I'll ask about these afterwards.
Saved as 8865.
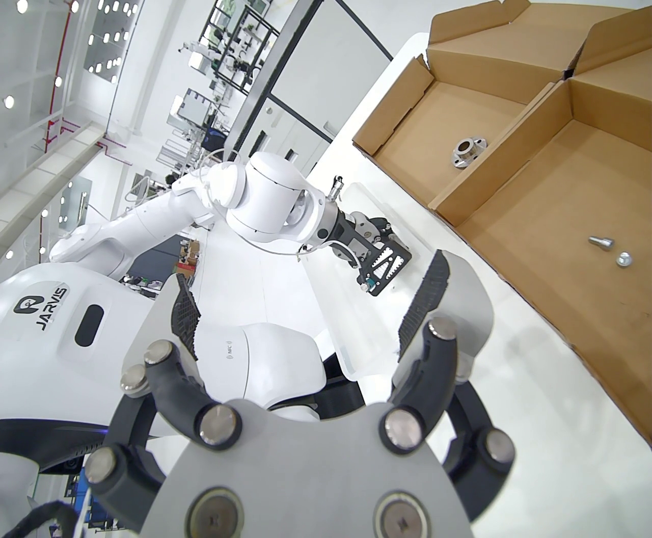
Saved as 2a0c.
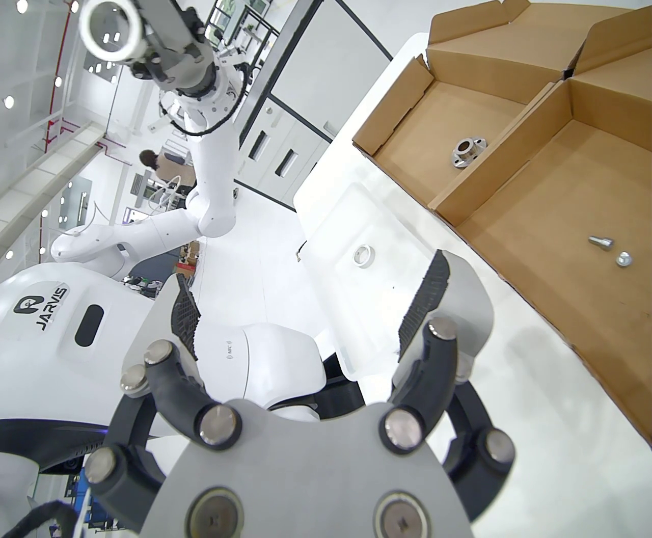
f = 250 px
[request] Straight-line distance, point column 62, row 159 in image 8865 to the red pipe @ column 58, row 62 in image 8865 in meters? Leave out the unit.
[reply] 1.77
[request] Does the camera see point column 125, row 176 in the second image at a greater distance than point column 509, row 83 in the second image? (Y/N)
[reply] Y
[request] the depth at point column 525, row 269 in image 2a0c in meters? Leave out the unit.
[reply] 0.28
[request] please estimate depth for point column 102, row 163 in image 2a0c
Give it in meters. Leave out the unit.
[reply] 5.20
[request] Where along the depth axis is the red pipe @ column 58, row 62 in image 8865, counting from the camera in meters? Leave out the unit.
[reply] 3.96
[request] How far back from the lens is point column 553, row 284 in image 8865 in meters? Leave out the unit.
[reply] 0.26
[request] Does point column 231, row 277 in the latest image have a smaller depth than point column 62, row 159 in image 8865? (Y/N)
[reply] Y
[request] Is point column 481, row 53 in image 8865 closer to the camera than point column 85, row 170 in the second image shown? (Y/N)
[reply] Y
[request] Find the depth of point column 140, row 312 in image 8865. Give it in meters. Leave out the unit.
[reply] 0.42
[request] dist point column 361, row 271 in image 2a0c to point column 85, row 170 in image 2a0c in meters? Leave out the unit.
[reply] 7.00
